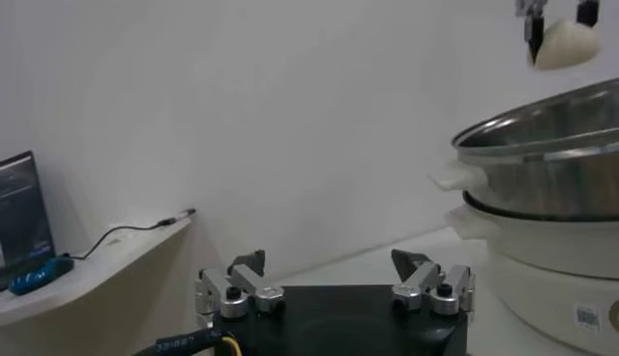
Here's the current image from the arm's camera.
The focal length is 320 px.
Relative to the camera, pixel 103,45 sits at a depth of sixty-seven centimetres.
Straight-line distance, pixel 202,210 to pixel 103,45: forty-one centimetres.
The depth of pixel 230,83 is sixty-seven centimetres.
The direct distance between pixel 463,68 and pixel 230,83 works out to forty-eight centimetres.
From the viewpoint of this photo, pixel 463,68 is sixty-three centimetres away.
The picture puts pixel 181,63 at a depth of sixty-seven centimetres.
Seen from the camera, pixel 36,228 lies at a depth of sixty-eight centimetres.
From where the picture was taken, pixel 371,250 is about seventy centimetres away.
